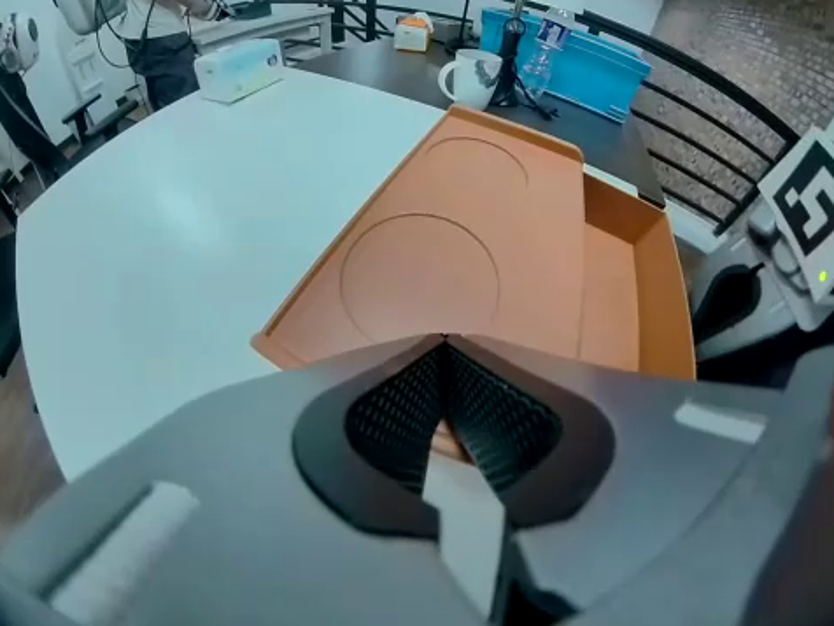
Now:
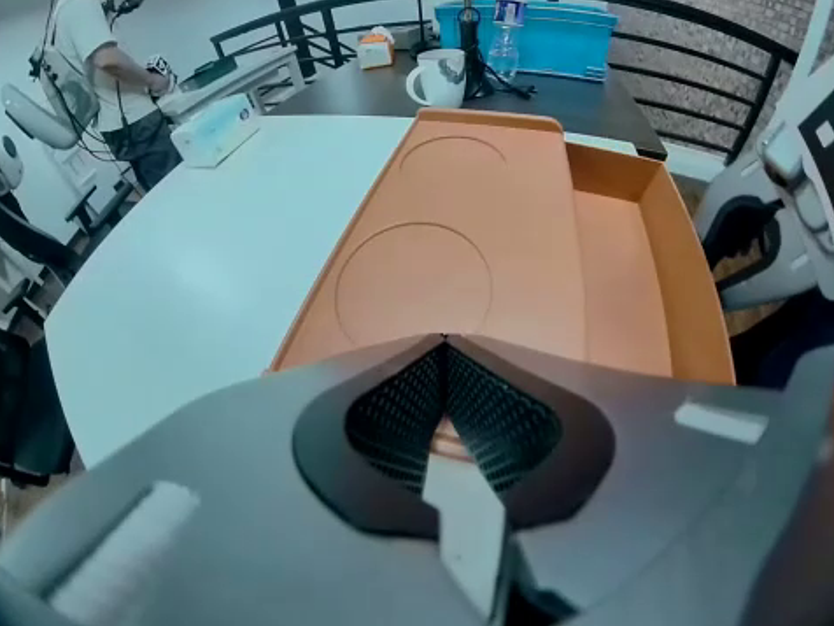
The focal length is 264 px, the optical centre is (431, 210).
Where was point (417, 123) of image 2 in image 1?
[448, 117]
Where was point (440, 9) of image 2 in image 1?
[487, 13]
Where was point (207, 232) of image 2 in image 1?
[210, 166]
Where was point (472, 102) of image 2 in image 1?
[496, 109]
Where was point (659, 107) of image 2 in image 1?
[665, 163]
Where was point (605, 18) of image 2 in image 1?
[639, 64]
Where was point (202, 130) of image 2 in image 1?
[227, 64]
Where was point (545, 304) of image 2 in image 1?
[537, 306]
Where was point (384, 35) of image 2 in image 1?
[425, 22]
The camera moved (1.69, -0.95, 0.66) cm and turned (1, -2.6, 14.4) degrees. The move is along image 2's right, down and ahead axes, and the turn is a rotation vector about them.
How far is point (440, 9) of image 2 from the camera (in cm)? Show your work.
In image 1: (487, 13)
Lens distortion: too large to triangulate
Depth ≈ 52.6 cm
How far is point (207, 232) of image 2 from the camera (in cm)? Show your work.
In image 1: (210, 166)
Lens distortion: too large to triangulate
Depth ≈ 27.7 cm
